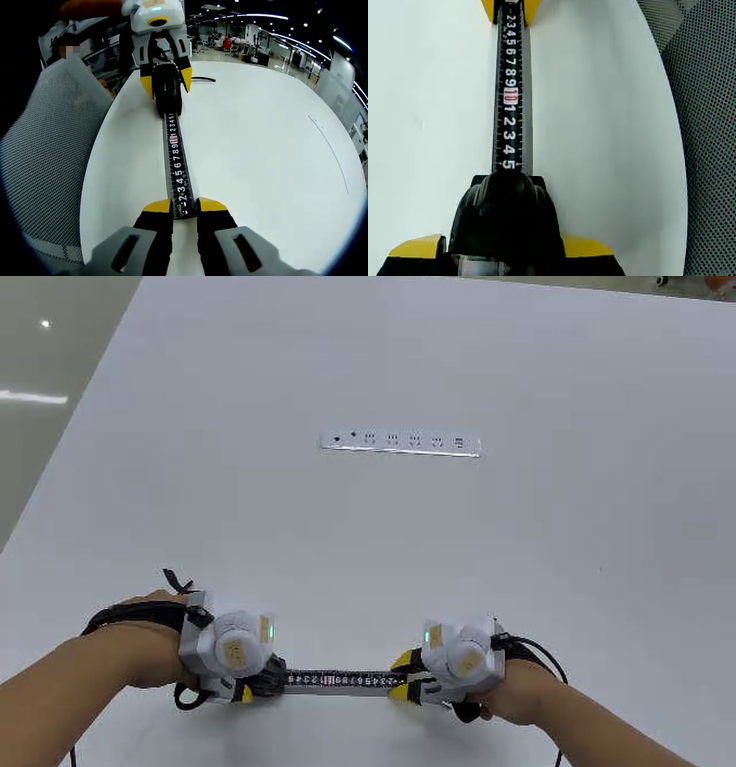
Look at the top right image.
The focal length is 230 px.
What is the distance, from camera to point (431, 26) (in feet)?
0.62

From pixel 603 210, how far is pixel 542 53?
0.14 metres

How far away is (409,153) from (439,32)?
123mm

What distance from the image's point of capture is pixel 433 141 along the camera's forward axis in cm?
16.1

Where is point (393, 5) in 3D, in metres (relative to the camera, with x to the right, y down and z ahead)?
(-0.182, -0.158, 0.192)

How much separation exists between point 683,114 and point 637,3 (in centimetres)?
14.5

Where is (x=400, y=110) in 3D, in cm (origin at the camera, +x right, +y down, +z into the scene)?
(-12.6, -2.2, 16.2)

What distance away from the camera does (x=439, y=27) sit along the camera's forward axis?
19.0 centimetres

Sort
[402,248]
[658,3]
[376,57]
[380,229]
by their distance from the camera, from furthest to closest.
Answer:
[658,3], [376,57], [380,229], [402,248]

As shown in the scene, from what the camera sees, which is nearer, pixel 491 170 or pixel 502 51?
pixel 491 170

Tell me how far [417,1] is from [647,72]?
0.26m

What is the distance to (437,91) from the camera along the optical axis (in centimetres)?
17.2

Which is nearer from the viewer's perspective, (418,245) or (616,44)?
(418,245)

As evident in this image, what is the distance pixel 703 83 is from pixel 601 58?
0.367ft

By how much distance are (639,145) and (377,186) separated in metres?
0.22

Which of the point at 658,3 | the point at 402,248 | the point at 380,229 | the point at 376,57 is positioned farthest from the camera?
the point at 658,3

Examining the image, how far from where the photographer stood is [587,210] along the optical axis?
166 millimetres

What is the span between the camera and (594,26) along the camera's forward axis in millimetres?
216

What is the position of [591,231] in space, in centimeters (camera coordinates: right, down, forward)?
(3.1, 7.0, 16.1)

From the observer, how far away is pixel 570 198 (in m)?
0.17

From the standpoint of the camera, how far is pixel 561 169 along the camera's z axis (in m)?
0.17

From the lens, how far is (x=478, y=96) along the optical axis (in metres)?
0.18

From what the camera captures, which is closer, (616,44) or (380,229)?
(380,229)
